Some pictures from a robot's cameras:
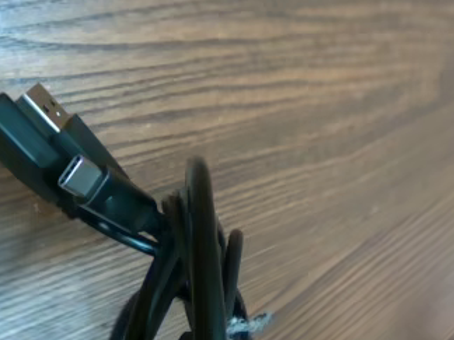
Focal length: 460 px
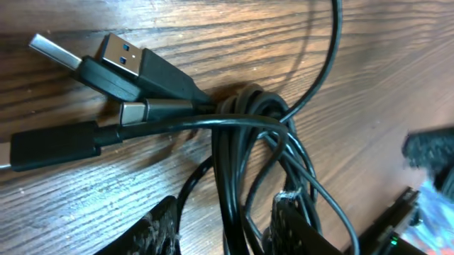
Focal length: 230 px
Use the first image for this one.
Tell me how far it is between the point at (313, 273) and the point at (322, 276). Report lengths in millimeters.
12 millimetres

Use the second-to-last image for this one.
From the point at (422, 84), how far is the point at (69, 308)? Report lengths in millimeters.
288 millimetres

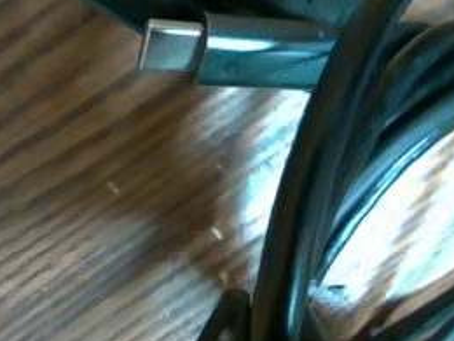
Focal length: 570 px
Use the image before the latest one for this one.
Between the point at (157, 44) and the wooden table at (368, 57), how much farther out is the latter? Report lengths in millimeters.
101 millimetres

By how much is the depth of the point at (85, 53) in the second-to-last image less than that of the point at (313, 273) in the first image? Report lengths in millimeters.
224 millimetres

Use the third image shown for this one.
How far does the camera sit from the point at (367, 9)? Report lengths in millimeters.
75 millimetres

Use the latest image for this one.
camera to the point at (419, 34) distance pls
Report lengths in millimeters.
96 millimetres

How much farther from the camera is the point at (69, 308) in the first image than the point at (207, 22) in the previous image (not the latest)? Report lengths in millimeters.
93 millimetres

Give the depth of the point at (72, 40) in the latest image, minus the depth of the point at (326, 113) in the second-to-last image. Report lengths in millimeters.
-93 millimetres

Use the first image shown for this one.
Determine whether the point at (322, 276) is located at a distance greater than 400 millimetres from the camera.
No

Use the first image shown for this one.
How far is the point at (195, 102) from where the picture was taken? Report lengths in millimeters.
217 millimetres

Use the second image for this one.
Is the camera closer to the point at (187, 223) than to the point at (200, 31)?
No

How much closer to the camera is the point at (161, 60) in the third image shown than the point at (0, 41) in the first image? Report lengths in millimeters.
82 millimetres

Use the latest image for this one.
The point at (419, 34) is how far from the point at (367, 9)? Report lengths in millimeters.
25 millimetres

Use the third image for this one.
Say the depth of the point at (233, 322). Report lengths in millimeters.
81 millimetres

